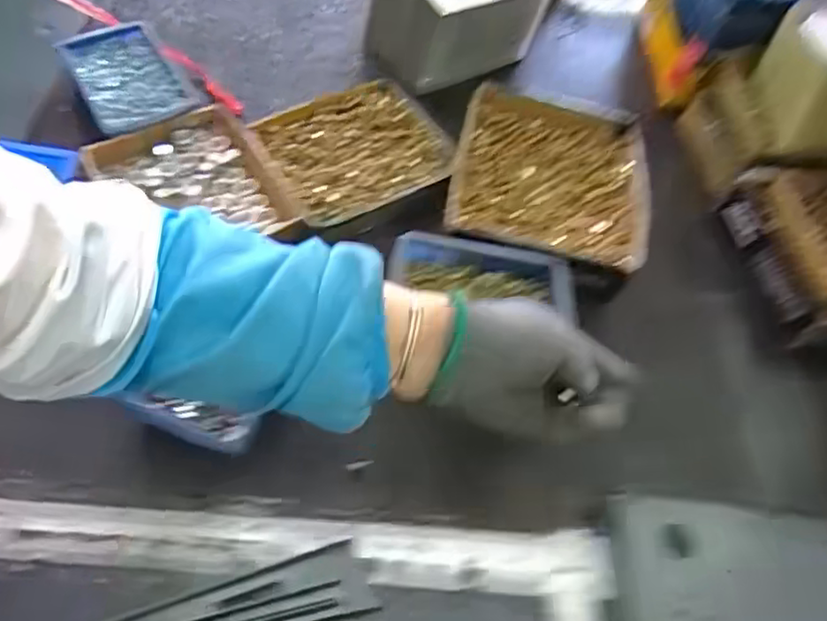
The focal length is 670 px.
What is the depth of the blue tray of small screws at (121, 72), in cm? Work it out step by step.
Edge pixels: (103, 27), (154, 123)
Real size ≈ 10.7 cm
Size in the image = √((154 − 103)² + (123 − 27)²) = 109 px
Depth = focal length × real size / size in the image = 670 × 10.7 / 109 = 65.8 cm
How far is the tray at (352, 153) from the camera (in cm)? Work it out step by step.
Edge pixels: (286, 183), (432, 119)
Real size ≈ 15.3 cm
Size in the image = √((432 − 286)² + (183 − 119)²) = 159 px
Depth = focal length × real size / size in the image = 670 × 15.3 / 159 = 64.5 cm
